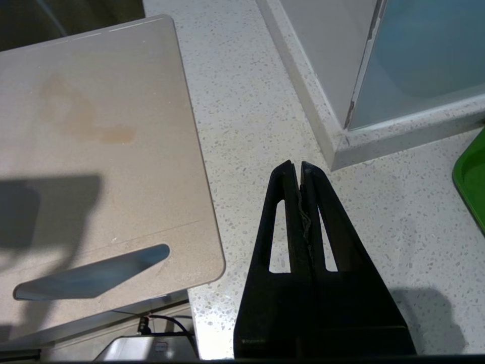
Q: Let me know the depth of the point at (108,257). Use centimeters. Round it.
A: Around 36 cm
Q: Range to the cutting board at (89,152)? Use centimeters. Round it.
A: Around 41 cm
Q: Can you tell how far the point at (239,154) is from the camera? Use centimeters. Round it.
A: Around 39 cm
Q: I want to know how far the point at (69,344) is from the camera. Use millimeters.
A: Around 1158 mm
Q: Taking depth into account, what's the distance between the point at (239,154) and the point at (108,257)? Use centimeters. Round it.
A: Around 18 cm
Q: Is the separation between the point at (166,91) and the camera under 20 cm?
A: No
